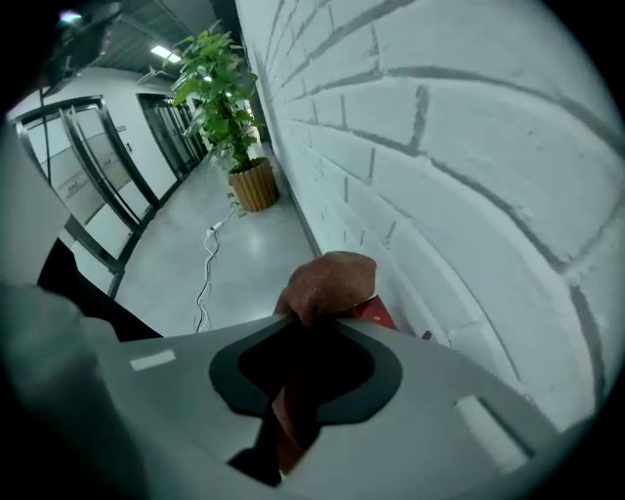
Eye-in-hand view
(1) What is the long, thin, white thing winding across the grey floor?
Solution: It looks like a white electrical cable.
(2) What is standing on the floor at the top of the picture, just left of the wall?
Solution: It is a leafy green potted plant.
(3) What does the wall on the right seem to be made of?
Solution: White-painted bricks
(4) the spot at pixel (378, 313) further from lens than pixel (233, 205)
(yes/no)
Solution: No
